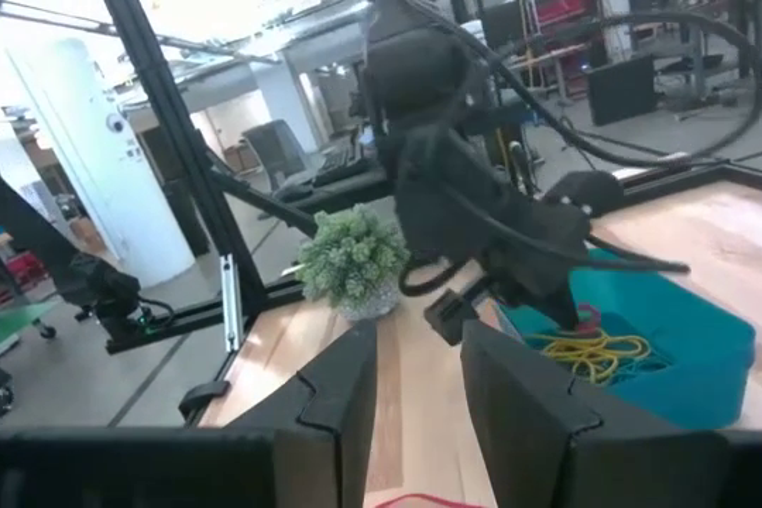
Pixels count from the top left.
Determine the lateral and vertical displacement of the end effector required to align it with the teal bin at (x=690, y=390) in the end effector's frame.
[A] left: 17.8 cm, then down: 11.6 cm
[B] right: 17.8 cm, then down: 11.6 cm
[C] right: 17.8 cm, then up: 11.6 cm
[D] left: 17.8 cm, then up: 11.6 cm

[B]

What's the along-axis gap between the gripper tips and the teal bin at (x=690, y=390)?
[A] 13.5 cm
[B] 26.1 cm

[A]

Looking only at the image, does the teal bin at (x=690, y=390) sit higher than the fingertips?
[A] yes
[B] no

[B]

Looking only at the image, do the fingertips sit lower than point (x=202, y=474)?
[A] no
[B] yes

[A]

